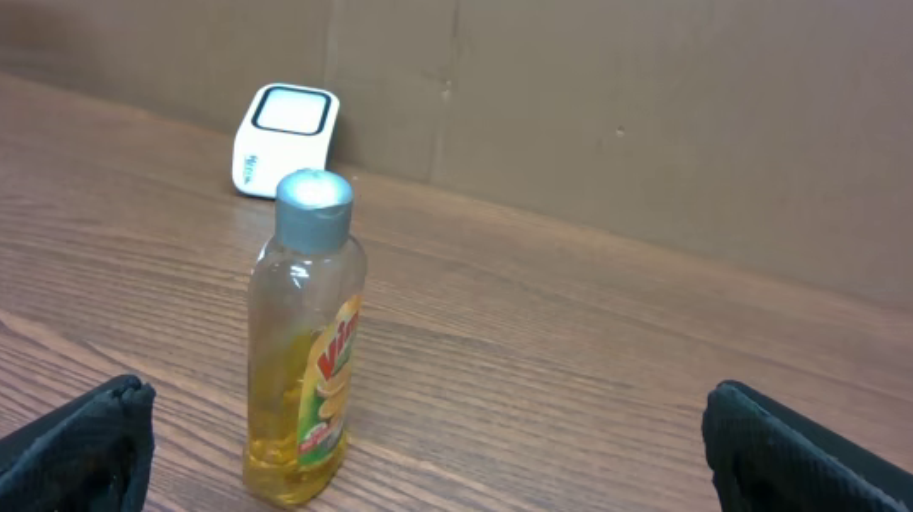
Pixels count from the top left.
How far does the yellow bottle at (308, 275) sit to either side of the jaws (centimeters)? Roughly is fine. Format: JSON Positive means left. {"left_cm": 5}
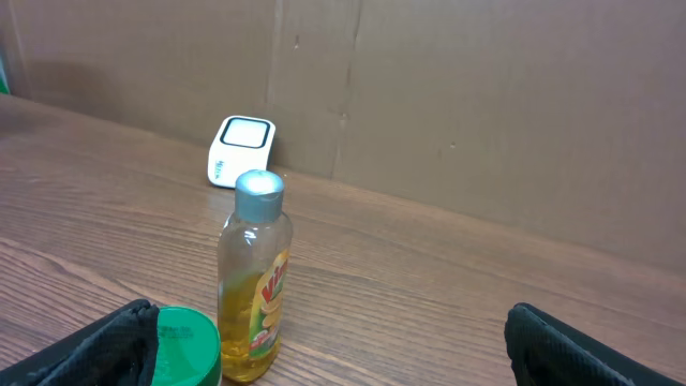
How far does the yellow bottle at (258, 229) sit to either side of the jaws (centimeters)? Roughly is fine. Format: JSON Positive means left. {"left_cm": 5}
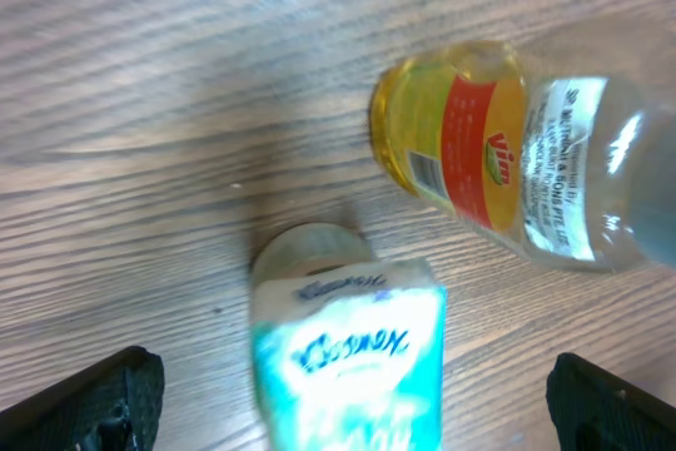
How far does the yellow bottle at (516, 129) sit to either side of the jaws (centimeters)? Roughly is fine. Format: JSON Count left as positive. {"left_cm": -4}
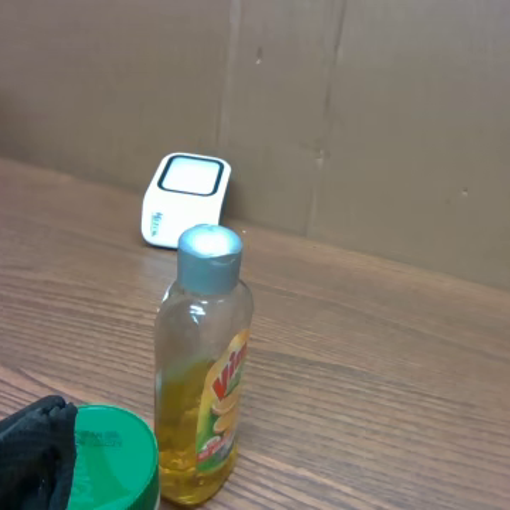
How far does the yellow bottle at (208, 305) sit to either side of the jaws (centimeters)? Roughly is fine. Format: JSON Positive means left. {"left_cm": 5}
